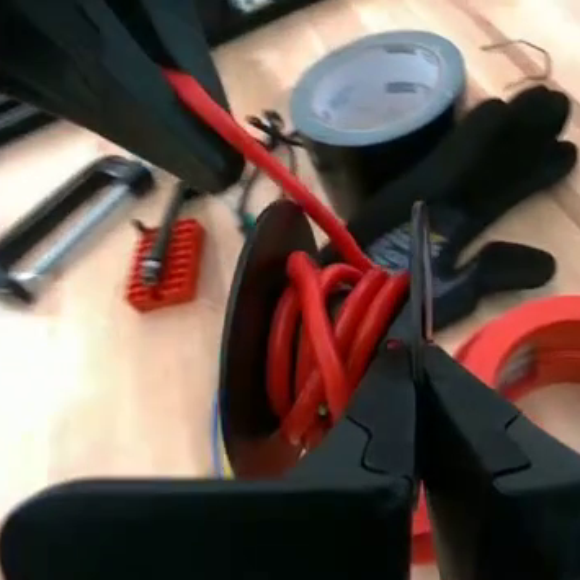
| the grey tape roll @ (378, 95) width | 10.5cm |
